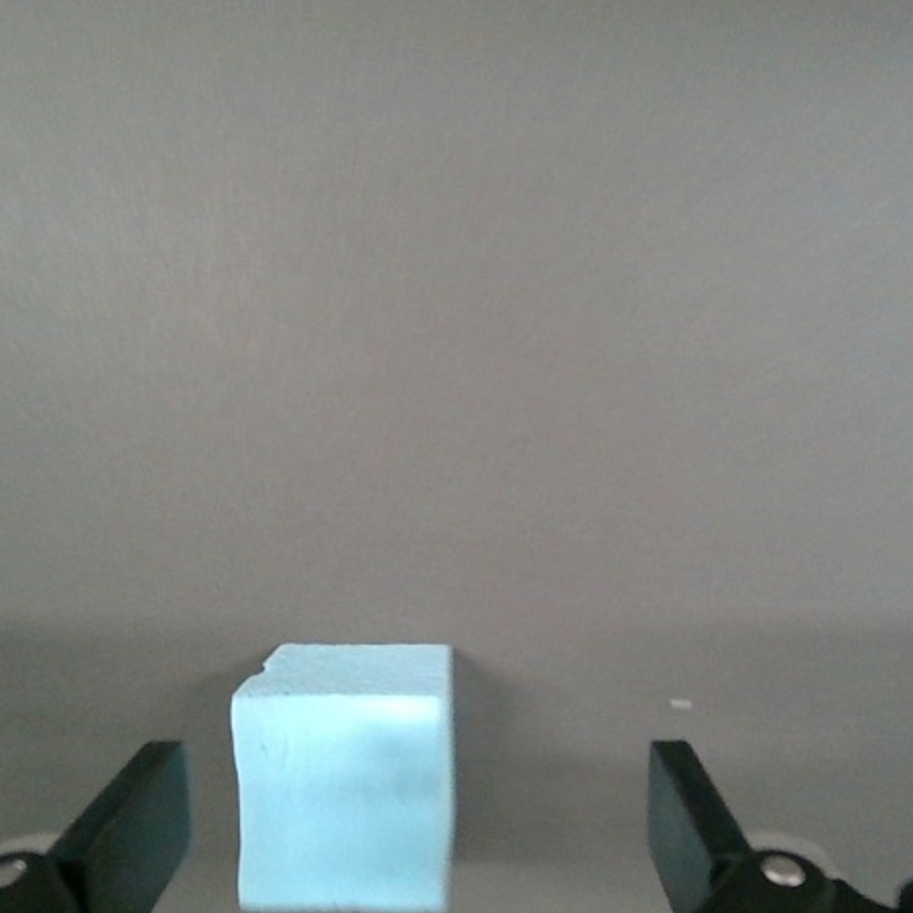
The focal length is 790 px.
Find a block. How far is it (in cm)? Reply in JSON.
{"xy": [342, 726], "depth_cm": 22.3}
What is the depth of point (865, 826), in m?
0.280
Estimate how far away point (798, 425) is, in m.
0.273
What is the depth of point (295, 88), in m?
0.269
